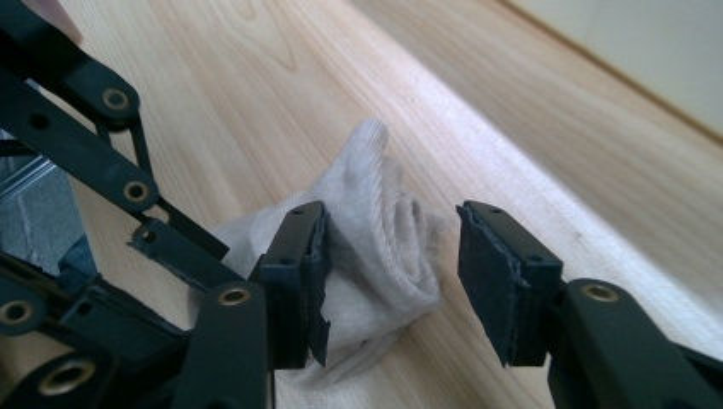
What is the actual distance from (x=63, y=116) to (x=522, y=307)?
4.09 inches

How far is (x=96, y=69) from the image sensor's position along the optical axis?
8.6 cm

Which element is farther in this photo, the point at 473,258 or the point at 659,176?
the point at 659,176

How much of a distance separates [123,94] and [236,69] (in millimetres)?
108

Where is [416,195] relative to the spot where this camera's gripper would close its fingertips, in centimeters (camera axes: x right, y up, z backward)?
(1.2, 1.0, -2.7)

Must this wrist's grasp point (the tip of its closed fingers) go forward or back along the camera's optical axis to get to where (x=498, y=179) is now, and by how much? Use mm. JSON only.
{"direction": "forward", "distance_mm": 22}

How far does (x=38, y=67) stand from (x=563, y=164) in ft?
0.497

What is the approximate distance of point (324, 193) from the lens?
0.295ft

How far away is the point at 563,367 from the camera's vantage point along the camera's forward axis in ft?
0.207

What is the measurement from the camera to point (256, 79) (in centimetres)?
18.2

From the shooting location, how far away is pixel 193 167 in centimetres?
17.1

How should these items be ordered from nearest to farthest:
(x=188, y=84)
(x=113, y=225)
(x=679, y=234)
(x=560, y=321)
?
(x=560, y=321)
(x=679, y=234)
(x=113, y=225)
(x=188, y=84)

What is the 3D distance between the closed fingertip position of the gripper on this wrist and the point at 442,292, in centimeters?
3.2

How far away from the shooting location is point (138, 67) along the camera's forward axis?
0.207 m

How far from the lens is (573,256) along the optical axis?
0.119 metres

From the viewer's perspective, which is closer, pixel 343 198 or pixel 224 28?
pixel 343 198

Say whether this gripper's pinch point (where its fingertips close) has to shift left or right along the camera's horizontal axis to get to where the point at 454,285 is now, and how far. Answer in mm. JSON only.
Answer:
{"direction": "right", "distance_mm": 23}

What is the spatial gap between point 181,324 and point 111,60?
0.547 ft

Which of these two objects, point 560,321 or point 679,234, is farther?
point 679,234

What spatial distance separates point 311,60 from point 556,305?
0.153m

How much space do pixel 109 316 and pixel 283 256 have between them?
0.166 feet

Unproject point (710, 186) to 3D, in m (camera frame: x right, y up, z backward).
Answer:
(0.110, 0.006, -0.116)

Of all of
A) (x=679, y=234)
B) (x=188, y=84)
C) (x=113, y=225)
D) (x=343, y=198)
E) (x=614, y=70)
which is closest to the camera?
(x=343, y=198)

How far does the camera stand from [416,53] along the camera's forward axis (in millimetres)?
163

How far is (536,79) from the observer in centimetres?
14.5

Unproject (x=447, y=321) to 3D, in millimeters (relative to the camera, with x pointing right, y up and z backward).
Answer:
(28, -38, -121)

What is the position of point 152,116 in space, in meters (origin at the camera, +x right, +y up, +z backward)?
(-0.107, 0.045, -0.190)
